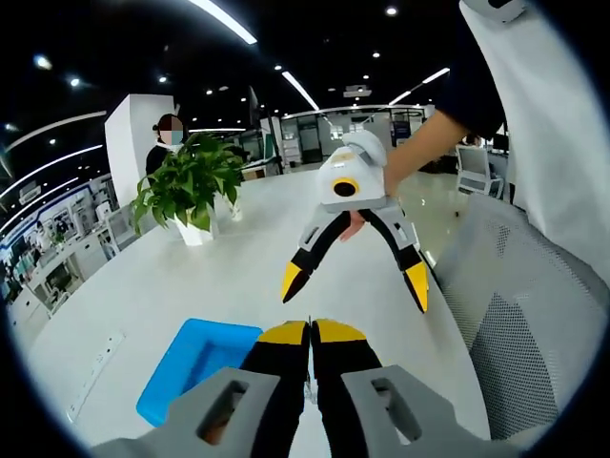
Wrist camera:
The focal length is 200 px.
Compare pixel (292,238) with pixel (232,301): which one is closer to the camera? Pixel (232,301)
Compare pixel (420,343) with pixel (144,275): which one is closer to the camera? Pixel (420,343)
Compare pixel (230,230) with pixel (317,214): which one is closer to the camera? Pixel (317,214)
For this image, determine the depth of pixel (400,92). 4.378 m
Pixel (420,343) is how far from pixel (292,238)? 0.404 m
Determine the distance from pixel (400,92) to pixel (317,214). 6.287 m
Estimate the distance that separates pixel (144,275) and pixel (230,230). 0.338 m
